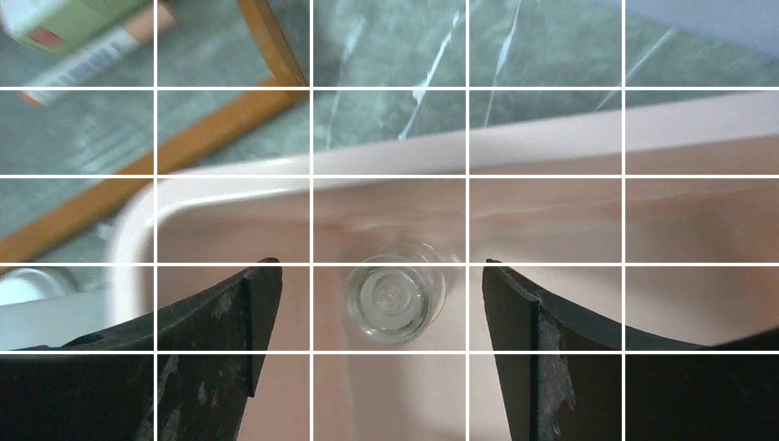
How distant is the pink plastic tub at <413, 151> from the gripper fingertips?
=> 5.3 centimetres
